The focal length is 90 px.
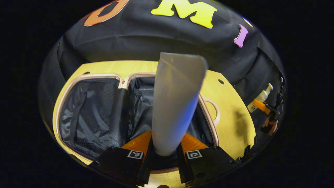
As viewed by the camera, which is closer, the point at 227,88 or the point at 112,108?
the point at 112,108

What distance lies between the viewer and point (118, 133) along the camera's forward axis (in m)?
0.117

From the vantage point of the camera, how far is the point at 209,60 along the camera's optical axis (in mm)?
468

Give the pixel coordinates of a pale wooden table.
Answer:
(235, 123)

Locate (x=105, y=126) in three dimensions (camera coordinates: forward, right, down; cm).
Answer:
(13.2, -13.3, 7.7)

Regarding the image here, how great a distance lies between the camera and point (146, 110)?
229mm

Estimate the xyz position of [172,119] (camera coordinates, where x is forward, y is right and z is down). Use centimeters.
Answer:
(6.6, 0.5, 2.3)

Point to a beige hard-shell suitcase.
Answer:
(78, 78)

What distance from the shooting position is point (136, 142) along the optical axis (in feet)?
0.292

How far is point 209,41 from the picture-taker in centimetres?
34.1

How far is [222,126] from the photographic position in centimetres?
25.8

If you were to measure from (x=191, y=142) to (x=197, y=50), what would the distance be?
0.503 meters

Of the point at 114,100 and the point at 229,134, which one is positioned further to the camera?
the point at 229,134

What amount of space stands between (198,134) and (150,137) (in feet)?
0.459

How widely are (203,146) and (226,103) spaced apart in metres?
0.393

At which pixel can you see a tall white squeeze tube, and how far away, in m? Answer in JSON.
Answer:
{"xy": [177, 99], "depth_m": 0.061}

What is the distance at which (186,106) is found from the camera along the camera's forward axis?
6.1 centimetres

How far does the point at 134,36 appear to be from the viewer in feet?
0.920

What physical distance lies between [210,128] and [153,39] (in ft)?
1.516

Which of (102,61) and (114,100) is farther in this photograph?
(102,61)
